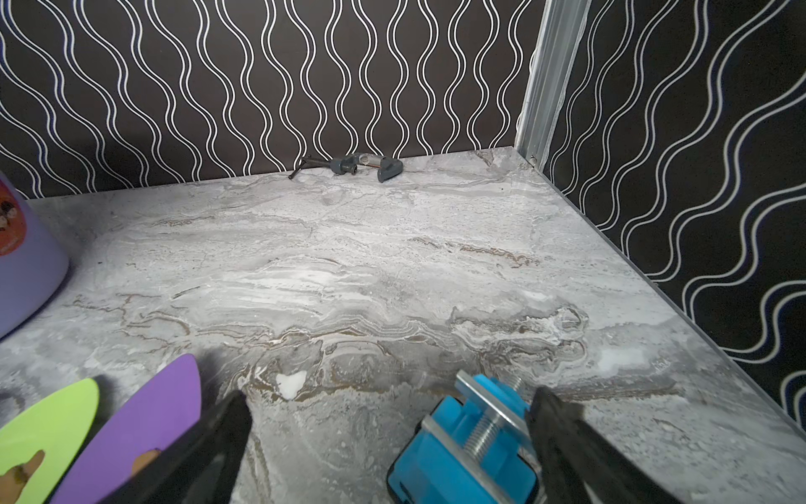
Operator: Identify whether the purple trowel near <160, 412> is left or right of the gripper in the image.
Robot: left
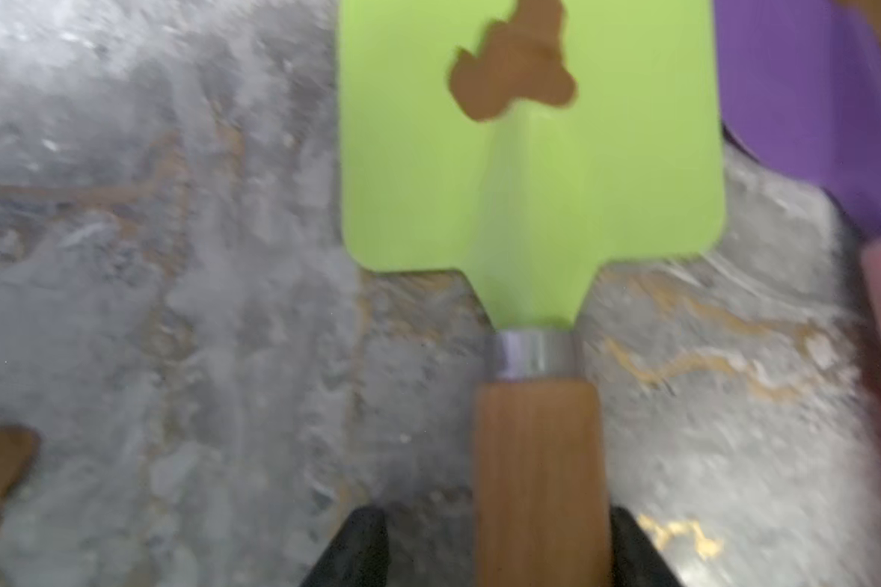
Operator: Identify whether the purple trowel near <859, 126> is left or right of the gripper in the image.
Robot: right
